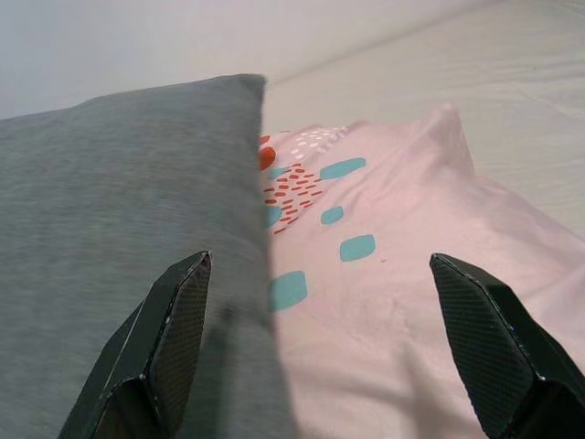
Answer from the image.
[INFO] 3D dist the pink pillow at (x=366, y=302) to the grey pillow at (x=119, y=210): 15 cm
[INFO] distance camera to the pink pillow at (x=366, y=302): 23 cm
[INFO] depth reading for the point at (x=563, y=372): 7 cm
